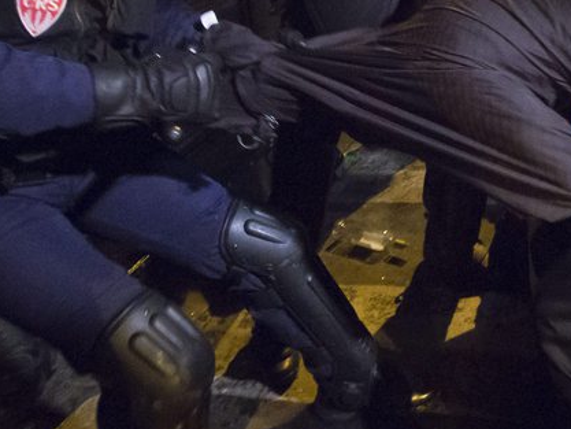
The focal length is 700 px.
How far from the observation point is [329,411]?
2.30 m

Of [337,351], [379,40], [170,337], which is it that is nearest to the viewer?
[379,40]

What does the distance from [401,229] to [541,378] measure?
1339 mm

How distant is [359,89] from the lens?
4.79 ft

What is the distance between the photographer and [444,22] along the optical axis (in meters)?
1.35

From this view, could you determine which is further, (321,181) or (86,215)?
(321,181)

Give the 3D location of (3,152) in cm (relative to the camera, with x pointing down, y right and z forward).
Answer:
(-16, -65, 184)

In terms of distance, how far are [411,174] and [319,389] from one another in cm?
177

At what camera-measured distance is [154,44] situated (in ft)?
6.75

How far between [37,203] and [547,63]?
1.29m

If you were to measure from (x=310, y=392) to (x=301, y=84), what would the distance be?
4.23ft

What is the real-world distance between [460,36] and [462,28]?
21 millimetres

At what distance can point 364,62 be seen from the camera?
1442 millimetres

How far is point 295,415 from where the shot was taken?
7.84 ft

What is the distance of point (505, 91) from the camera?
126cm

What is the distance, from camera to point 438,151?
4.52ft

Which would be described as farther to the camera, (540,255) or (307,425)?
(307,425)

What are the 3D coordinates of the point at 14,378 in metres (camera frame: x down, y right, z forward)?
(0.51, -0.84, 2.59)

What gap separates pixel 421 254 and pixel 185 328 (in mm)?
1544

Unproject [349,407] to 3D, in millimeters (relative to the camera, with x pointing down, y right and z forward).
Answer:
(589, 213, 2259)

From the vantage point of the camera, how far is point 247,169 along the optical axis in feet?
12.8

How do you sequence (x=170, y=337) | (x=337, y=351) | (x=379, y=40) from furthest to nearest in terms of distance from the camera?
1. (x=337, y=351)
2. (x=170, y=337)
3. (x=379, y=40)
